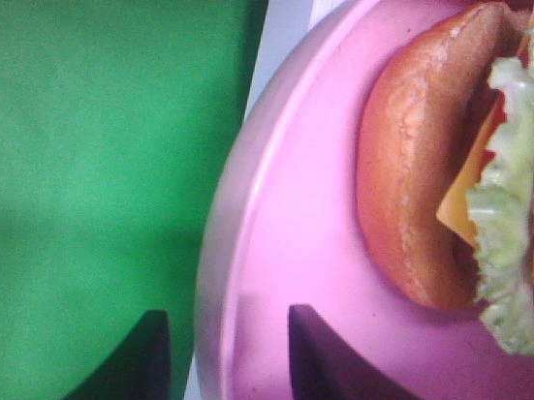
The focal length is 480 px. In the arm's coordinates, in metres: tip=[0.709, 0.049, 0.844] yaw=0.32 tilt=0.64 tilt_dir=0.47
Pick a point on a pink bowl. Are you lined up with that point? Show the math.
Pink bowl: at (286, 222)
Spot straight below the gripper: (94, 249)
Gap right in the image ≈ 0.039 m
Gap up in the image ≈ 0.020 m
Image right, in the arm's axes = (cos(yaw), sin(yaw)) = (cos(0.32), sin(0.32)) = (0.949, 0.315)
Image up, in the arm's axes = (-sin(yaw), cos(yaw)) = (-0.315, 0.949)
Move = gap right · image right + gap up · image up = 0.039 · (0.949, 0.315) + 0.020 · (-0.315, 0.949) = (0.031, 0.031) m
Target = tip + move = (0.709, 0.049) + (0.031, 0.031) = (0.740, 0.080) m
Distance to move = √(0.031² + 0.031²) = 0.044 m
Lined up (within 0.02 m)? 0.044 ≥ 0.02, so no
